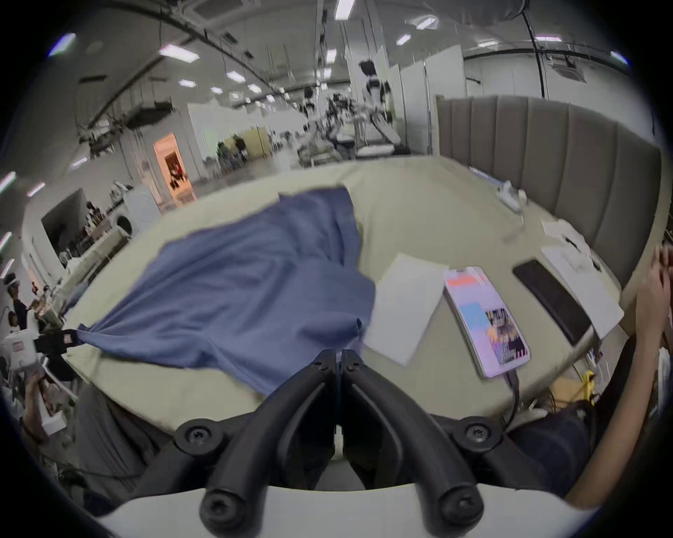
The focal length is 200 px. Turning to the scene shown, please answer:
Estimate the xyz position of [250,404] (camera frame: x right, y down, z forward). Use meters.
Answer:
(-0.088, 0.139, 0.162)

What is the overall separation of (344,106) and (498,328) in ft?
9.253

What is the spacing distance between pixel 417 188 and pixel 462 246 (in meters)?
0.301

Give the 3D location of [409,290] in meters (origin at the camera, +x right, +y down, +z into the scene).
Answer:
(0.094, 0.027, 0.245)

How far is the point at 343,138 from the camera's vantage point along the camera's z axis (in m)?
4.297

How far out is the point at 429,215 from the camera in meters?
0.389

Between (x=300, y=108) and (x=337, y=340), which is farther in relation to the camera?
(x=300, y=108)

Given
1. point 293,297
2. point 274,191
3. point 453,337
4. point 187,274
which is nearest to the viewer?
point 453,337

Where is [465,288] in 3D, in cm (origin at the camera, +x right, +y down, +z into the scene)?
(16.6, 2.5, 22.2)

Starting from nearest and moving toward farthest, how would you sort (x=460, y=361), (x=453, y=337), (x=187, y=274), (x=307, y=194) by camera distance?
(x=460, y=361)
(x=453, y=337)
(x=187, y=274)
(x=307, y=194)

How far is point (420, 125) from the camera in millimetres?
2769

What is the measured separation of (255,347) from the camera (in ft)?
0.643

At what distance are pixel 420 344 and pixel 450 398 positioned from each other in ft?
0.217

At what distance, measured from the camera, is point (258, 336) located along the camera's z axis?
0.207 m

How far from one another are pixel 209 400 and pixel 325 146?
1.721m

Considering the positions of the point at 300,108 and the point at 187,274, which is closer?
the point at 187,274

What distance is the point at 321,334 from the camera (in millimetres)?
201

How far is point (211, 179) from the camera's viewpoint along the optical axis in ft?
19.125

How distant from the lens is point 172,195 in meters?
5.670

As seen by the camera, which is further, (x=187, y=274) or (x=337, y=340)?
(x=187, y=274)

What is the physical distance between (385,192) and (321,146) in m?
1.214

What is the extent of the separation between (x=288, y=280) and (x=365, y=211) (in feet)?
0.848

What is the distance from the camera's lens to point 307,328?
202 mm
